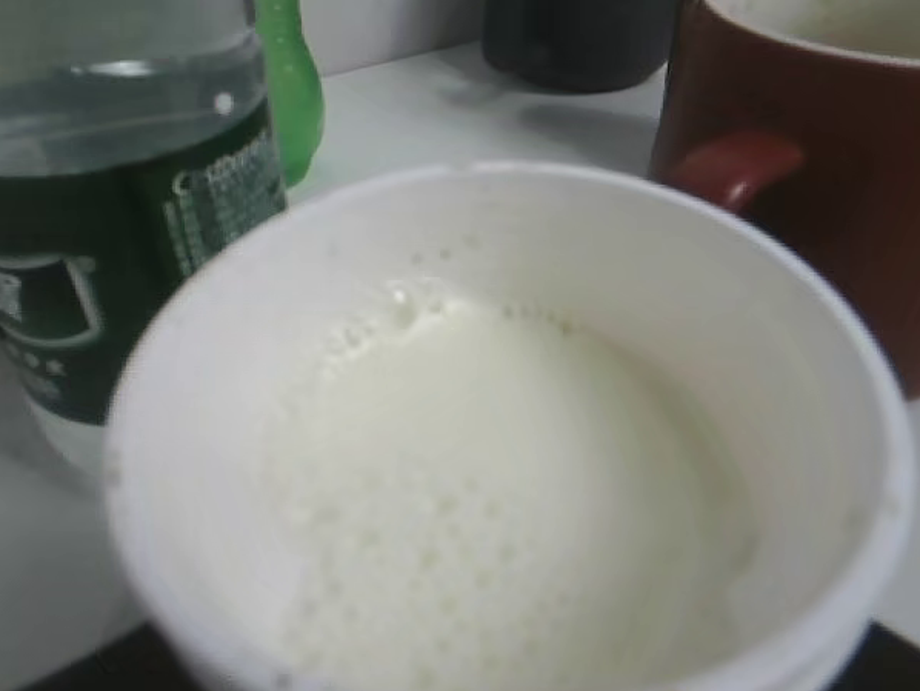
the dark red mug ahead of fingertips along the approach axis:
0.048 m.
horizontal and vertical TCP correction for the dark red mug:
0.059 m right; 0.063 m up.
